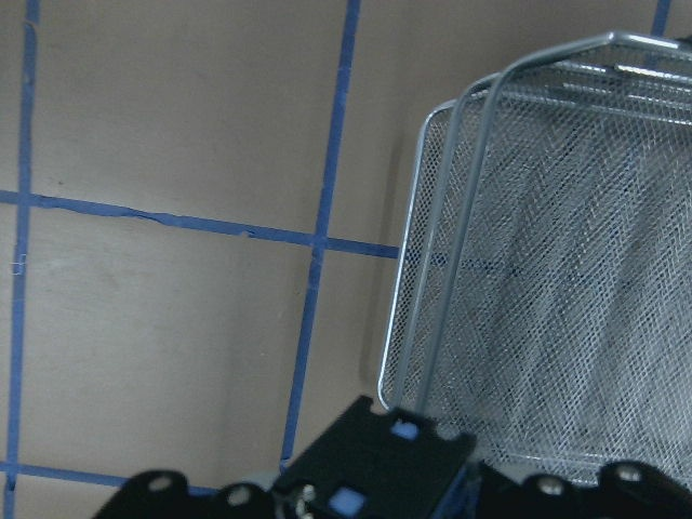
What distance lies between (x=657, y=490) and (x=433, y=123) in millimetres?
326

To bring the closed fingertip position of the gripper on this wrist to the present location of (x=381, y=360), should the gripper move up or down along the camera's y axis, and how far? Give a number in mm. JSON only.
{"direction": "down", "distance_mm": 26}

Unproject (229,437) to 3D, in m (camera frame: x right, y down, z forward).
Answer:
(-0.104, 0.156, 0.440)

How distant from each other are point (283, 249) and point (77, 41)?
8.71 inches

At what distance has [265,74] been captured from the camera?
15.18 inches

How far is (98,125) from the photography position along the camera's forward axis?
39.1 cm

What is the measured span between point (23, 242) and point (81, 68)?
147 mm

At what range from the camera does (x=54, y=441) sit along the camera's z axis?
1.438ft

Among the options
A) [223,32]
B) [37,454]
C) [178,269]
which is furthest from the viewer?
[37,454]

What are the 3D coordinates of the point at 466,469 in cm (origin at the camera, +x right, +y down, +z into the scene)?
(2.9, 5.2, 12.4)

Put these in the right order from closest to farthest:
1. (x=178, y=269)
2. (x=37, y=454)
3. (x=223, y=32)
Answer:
(x=223, y=32) < (x=178, y=269) < (x=37, y=454)

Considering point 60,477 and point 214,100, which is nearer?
point 214,100

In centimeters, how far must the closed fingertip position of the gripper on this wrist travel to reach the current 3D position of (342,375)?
27.5

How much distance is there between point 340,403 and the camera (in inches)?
17.16

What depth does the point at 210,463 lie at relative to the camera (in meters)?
0.445

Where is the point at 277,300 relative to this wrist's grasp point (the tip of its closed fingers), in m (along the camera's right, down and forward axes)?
(-0.071, -0.024, 0.258)

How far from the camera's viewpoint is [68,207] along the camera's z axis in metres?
0.402

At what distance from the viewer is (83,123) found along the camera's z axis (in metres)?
0.390

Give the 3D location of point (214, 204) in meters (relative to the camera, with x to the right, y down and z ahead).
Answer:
(-0.107, -0.044, 0.403)

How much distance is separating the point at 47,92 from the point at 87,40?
5.1cm

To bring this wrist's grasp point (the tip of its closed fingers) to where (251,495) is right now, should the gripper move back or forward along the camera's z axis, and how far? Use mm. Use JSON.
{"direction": "back", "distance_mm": 50}

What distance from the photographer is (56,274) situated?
16.20 inches

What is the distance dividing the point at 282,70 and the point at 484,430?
327mm

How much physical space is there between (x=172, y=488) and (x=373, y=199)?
12.45 inches

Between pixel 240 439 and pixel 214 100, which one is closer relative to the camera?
pixel 214 100

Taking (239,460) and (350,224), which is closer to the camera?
(350,224)

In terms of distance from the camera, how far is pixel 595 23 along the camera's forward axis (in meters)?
0.381
